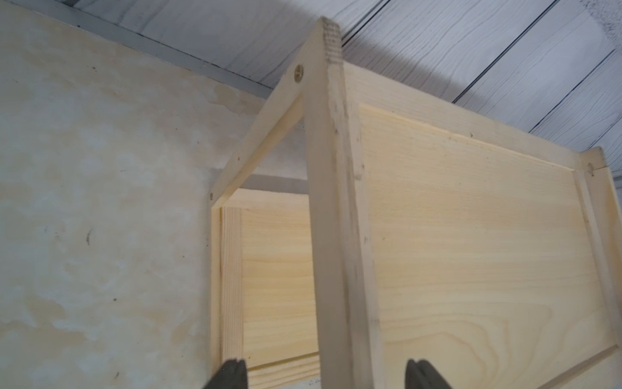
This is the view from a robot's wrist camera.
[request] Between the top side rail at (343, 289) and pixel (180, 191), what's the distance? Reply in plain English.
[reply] Just about 23.9cm.
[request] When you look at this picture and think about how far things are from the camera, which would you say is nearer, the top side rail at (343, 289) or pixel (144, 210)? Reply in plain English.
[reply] the top side rail at (343, 289)
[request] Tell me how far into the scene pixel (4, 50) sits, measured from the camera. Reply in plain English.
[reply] 24.5cm from the camera.
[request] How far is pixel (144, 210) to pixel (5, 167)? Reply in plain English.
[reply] Just about 9.7cm.
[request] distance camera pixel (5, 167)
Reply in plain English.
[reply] Maybe 22.7cm.
